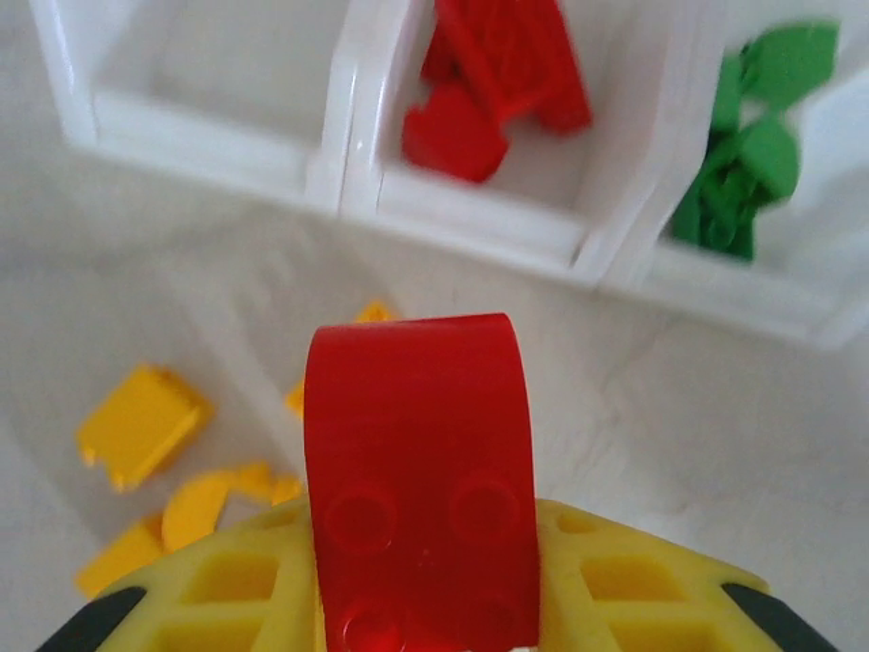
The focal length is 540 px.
Q1. How far away is the block seen at (137, 549) from the hand's fingertips? Say it as you would aloud.
A1. Seventeen centimetres

Q2. Move the end effector until it points at the red lego seen at (417, 431) — how far in each direction, sideways and vertical? Say it as you would aloud.
A2. Zero centimetres left, three centimetres up

Q3. distance camera the red lego seen at (417, 431)
Say it as you would aloud.
A3. Seven centimetres

